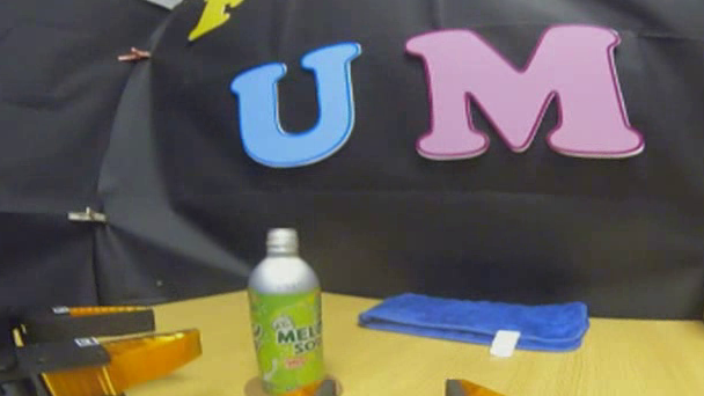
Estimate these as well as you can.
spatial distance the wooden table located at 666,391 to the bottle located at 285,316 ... 404 mm.
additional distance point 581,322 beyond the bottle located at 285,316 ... 121 mm.
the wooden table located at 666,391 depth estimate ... 181 mm.
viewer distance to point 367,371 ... 357 mm.
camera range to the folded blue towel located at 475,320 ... 486 mm.
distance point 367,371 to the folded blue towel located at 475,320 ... 218 mm.
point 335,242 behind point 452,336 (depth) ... 275 mm.
